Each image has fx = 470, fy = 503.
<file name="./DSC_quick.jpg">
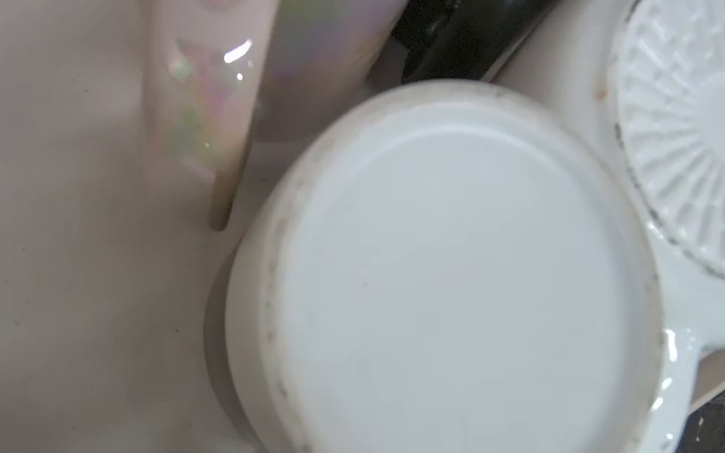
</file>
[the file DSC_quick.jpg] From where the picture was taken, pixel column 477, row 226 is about 7.5 cm away.
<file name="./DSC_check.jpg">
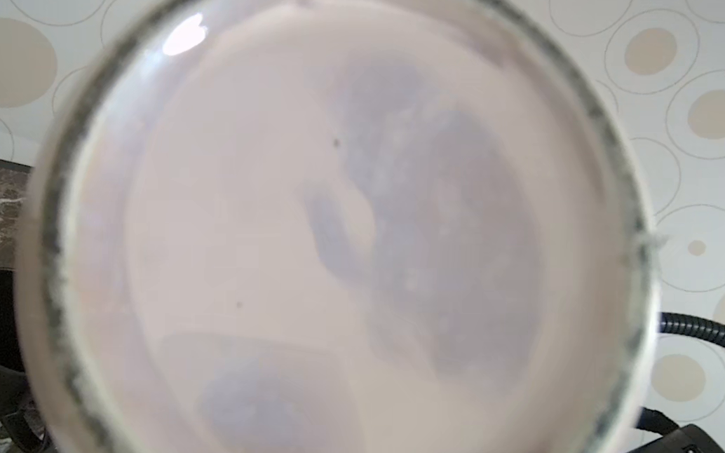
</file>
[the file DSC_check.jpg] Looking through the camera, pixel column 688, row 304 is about 63.6 cm away.
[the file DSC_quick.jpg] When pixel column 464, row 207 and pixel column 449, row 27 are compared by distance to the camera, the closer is pixel column 464, row 207.
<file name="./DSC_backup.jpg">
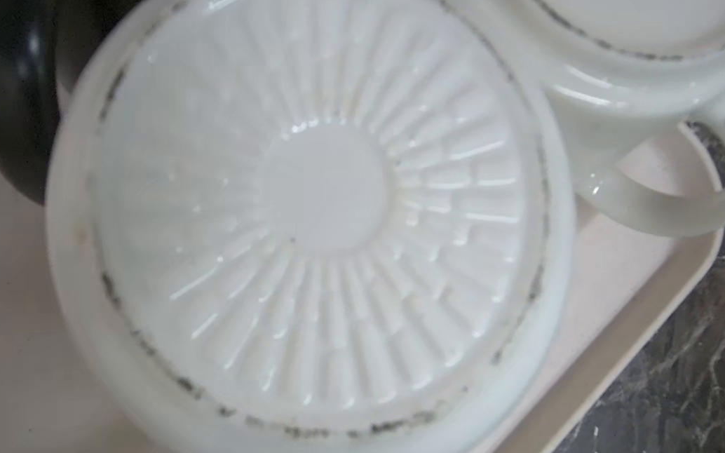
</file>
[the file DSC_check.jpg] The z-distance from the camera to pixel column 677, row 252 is 64.8 cm.
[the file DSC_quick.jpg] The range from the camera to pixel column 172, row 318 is 15.1 cm.
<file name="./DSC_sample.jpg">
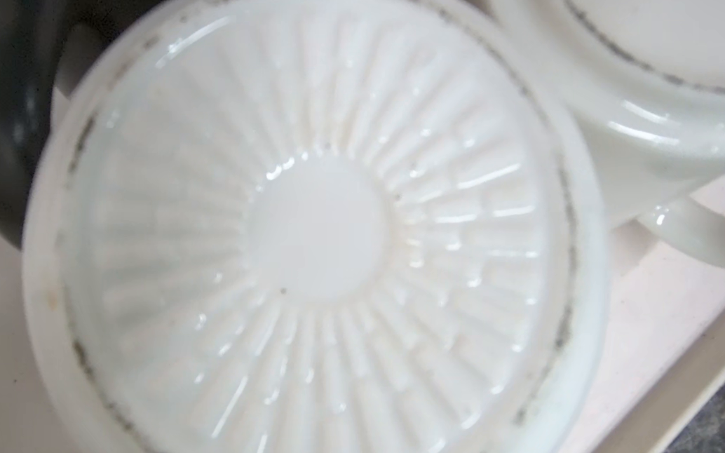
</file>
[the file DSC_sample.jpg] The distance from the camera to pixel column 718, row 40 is 9.0 cm.
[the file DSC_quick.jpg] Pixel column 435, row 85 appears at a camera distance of 7.8 cm.
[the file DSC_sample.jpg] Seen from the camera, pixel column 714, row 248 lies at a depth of 14.2 cm.
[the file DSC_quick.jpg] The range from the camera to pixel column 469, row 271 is 7.3 cm.
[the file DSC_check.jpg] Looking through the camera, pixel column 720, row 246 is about 63.2 cm away.
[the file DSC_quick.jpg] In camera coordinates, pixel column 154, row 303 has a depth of 15.0 cm.
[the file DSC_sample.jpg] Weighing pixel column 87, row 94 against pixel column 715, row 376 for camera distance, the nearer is pixel column 87, row 94.
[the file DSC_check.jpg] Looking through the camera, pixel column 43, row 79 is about 54.3 cm away.
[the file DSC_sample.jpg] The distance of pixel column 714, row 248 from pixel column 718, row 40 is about 7.4 cm.
